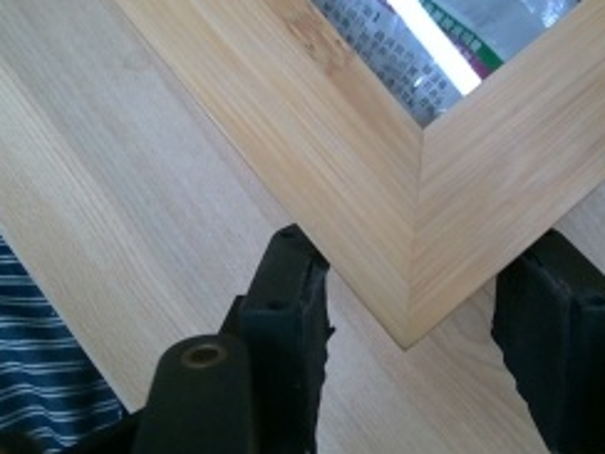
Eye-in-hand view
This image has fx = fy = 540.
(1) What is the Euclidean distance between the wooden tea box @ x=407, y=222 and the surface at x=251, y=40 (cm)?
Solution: 3.8
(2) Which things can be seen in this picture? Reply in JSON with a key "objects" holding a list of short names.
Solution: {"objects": ["wooden frame with a clear window", "printed packets behind the window", "light wooden surface", "dark blue striped cloth", "black gripper jaws"]}
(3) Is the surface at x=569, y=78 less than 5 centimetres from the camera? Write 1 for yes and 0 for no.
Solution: 0
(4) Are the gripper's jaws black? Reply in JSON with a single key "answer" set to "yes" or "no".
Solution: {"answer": "yes"}
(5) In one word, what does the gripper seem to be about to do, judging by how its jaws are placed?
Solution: Grasping
